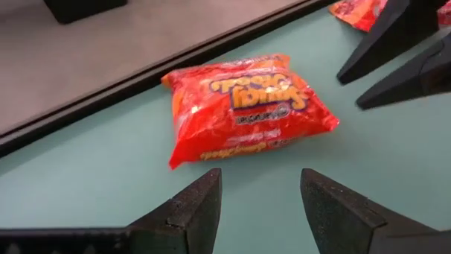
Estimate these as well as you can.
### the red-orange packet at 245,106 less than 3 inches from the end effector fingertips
no

